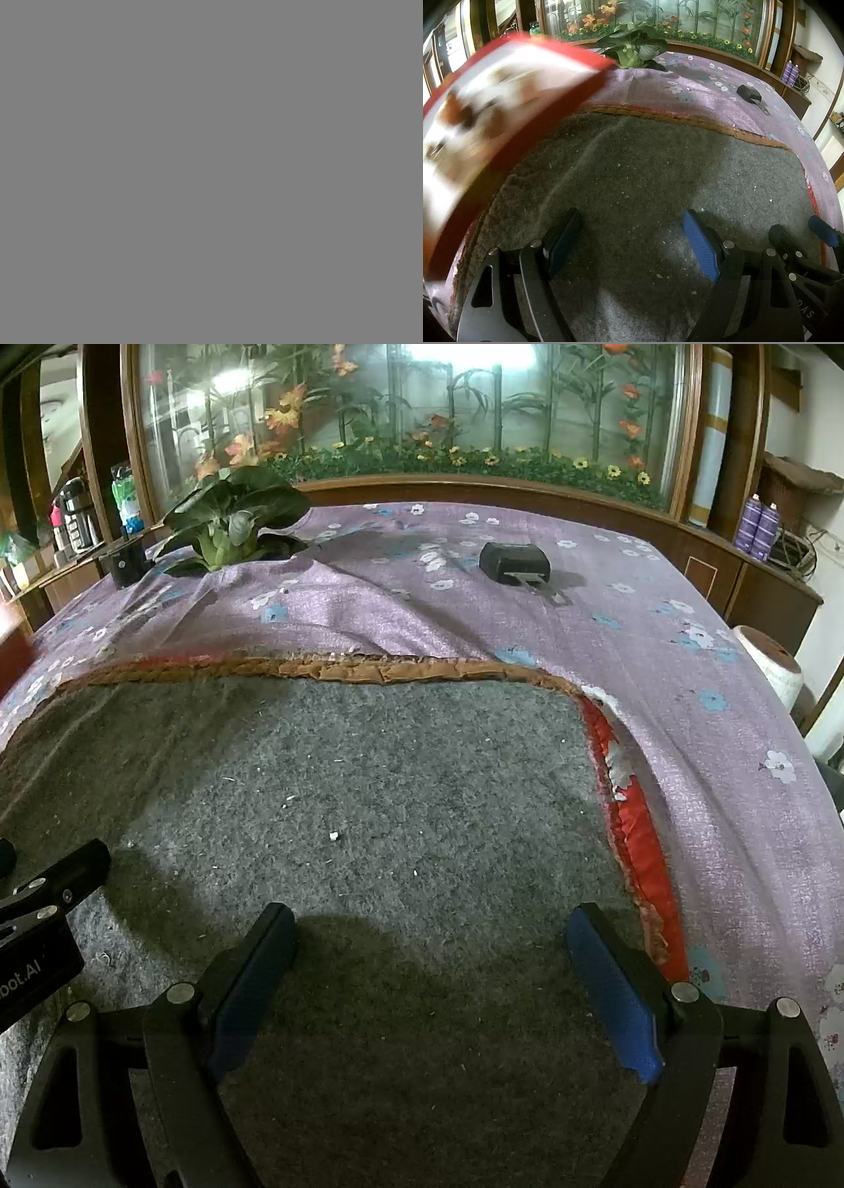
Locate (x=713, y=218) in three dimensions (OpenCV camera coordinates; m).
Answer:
(0.067, 0.038, 0.117)

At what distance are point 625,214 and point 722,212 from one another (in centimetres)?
8.1

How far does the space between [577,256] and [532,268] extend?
4.9cm

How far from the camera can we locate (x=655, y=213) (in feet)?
0.396

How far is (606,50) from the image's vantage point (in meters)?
0.270

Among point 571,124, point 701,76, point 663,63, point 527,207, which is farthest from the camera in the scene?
point 663,63

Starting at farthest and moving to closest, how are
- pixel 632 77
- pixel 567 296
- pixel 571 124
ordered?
pixel 632 77 → pixel 571 124 → pixel 567 296

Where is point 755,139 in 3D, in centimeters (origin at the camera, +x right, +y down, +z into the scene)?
(16.5, -4.2, 16.8)

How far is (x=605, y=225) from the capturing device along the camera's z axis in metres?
0.114

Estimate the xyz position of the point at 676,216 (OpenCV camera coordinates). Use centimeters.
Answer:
(3.5, 3.5, 11.9)

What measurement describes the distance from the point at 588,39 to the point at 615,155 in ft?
4.353

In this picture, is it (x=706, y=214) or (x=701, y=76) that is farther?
(x=701, y=76)

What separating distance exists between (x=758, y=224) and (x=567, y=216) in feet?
0.523

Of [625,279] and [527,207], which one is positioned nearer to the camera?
[625,279]

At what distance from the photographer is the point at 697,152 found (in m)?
0.158

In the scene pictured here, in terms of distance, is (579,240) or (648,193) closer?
(579,240)

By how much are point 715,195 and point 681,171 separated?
0.127 feet

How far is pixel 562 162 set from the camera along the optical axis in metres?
0.149

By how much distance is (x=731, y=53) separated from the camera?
824 mm

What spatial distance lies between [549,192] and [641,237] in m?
0.086

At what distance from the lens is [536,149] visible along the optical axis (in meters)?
0.161

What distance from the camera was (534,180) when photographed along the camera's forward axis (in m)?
0.136

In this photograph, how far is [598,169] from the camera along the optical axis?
0.143 m
